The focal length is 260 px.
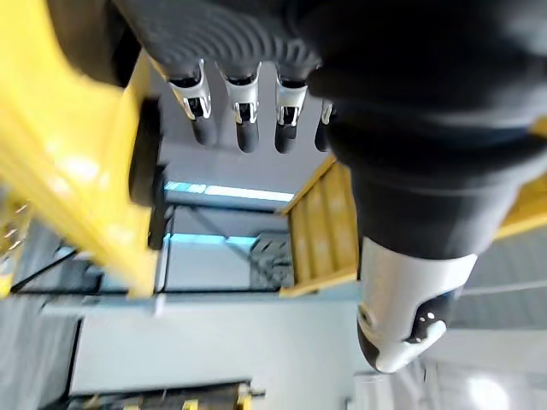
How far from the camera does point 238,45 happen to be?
0.082 metres

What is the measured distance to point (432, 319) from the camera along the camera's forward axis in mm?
129

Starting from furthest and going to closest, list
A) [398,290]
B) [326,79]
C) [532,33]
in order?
[398,290] > [326,79] > [532,33]

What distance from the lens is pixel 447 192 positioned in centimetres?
6.5

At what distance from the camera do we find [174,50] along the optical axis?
0.297 feet

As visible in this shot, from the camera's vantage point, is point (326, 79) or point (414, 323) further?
point (414, 323)

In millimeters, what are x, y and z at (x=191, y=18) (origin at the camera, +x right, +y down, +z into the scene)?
(-26, -56, 75)

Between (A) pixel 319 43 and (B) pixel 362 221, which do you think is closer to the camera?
(A) pixel 319 43

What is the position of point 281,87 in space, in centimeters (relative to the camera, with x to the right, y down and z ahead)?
(0.1, -7.9, 16.4)

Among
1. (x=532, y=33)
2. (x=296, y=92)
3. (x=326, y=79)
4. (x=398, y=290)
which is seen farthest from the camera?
(x=296, y=92)

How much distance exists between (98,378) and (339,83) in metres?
2.501

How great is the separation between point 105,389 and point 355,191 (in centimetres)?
247.6

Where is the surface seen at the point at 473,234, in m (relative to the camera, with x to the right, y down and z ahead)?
(0.055, 0.006, 0.073)

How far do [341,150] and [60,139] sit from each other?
209mm

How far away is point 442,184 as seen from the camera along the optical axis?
2.48 inches

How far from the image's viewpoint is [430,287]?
4.11 inches

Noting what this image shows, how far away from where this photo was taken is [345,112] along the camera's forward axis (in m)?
0.072

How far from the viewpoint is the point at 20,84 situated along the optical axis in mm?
133

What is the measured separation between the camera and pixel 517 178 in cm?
6.2

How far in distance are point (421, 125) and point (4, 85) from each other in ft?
0.589

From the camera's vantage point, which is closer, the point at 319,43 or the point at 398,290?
the point at 319,43

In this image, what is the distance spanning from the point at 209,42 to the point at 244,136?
0.114 metres
